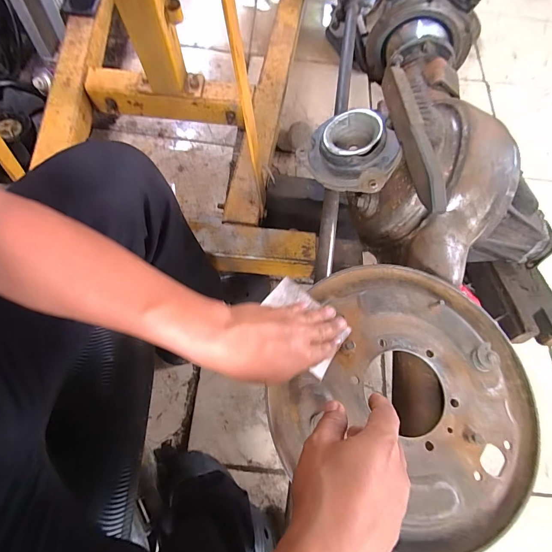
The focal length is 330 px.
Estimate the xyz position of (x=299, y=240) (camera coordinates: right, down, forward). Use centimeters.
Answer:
(4.5, -6.9, 66.5)

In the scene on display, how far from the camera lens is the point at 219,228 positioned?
0.654 m

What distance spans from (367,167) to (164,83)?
1.715ft

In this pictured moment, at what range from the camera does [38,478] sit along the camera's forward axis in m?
0.290

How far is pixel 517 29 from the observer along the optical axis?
1170 millimetres

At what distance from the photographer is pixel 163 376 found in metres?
0.690

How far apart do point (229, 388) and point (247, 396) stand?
1.60 inches

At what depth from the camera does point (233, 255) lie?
25.19 inches

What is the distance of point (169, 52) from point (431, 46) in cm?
47.9

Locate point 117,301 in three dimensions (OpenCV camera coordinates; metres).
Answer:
(-0.126, 0.020, 0.259)

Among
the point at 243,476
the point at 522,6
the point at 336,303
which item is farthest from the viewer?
the point at 522,6

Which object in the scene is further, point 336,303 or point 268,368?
point 336,303

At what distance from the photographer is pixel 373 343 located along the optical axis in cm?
39.4

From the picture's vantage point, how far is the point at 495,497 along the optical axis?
346 millimetres

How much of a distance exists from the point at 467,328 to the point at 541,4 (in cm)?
144.1

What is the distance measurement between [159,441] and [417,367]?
19.87 inches

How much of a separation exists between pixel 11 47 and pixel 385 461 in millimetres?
1280

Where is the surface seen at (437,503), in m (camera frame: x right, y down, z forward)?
(0.157, 0.223, 0.330)

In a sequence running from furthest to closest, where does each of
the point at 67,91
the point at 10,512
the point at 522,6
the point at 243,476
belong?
the point at 522,6 → the point at 67,91 → the point at 243,476 → the point at 10,512

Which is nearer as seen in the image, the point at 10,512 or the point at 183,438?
the point at 10,512

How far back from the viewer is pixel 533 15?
1.182 metres

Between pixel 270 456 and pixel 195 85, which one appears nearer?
pixel 270 456

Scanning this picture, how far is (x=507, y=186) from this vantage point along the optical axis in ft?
1.475
